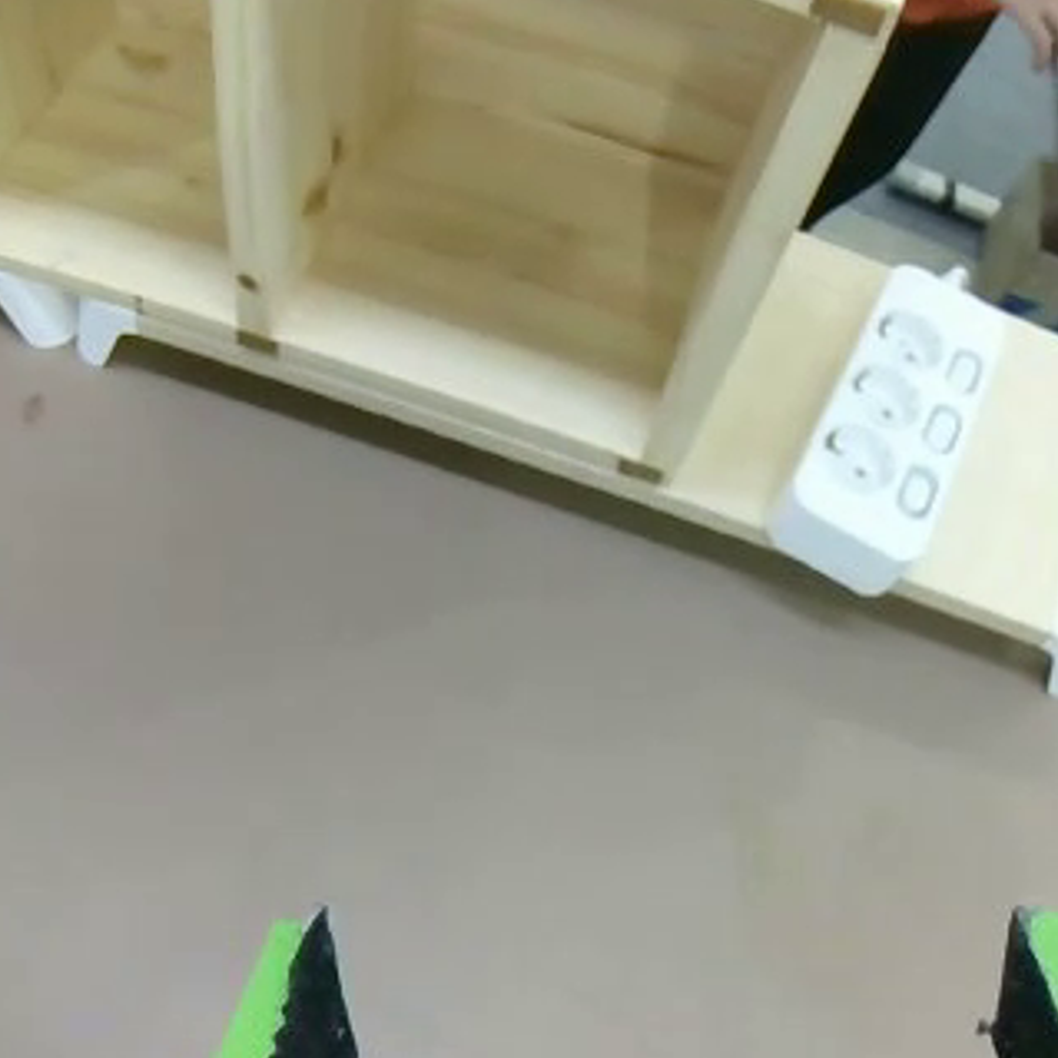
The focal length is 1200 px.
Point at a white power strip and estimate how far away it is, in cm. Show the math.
Position in the image: (857, 512)
Opposite edges: (833, 395), (961, 458)
Apparent span = √((961 - 833)² + (458 - 395)²) = 143 px
Real span ≈ 6.9 cm
Depth = focal length · real span / apparent span = 1200 · 6.9 / 143 = 57.9 cm
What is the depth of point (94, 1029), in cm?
45.5
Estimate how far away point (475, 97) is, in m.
0.599
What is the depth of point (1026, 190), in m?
1.830
